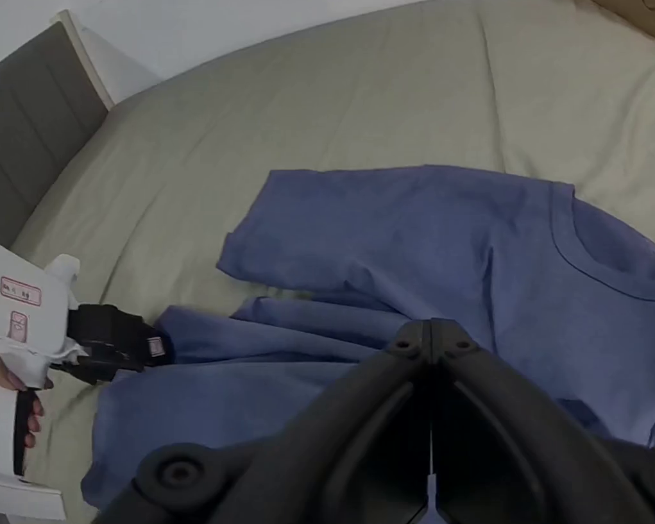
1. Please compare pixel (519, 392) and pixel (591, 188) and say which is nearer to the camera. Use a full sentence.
Comparing pixel (519, 392) and pixel (591, 188), the smaller distance from the camera belongs to pixel (519, 392).
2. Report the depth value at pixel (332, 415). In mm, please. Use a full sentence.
The camera sees pixel (332, 415) at a depth of 74mm.
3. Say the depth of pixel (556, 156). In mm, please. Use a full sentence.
Along the camera's viewing axis, pixel (556, 156) is 317mm out.
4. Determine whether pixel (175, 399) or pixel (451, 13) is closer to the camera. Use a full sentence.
Comparing pixel (175, 399) and pixel (451, 13), the smaller distance from the camera belongs to pixel (175, 399).
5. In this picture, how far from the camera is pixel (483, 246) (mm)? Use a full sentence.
From the look of it, pixel (483, 246) is 278mm from the camera.
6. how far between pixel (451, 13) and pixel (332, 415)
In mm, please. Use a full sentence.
Pixel (451, 13) and pixel (332, 415) sit about 875mm from each other.
